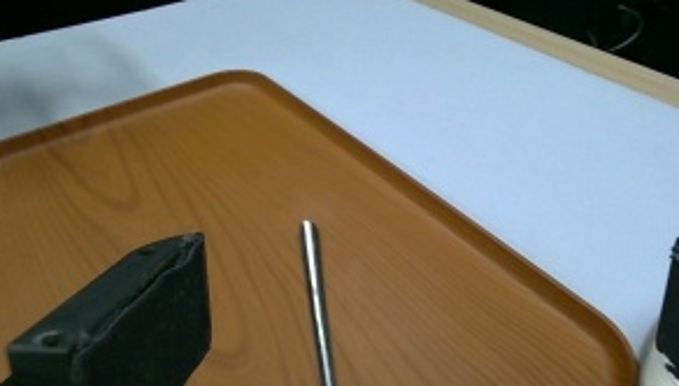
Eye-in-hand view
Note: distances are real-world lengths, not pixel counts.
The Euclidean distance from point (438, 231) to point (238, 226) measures 5 in.
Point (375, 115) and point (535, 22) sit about 48 in from each other.
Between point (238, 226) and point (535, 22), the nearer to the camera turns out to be point (238, 226).
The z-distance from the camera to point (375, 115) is 16 in.
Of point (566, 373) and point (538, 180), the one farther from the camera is point (538, 180).
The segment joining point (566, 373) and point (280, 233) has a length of 7 in.
